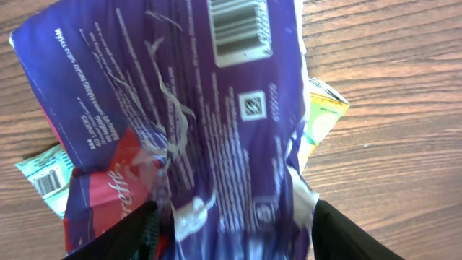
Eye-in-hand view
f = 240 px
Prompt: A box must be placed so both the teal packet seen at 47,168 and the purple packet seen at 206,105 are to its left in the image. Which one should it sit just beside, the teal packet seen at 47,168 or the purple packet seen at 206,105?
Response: The purple packet

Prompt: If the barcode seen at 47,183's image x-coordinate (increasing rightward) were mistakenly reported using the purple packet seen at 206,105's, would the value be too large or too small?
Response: Too large

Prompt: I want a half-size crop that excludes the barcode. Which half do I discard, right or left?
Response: Left

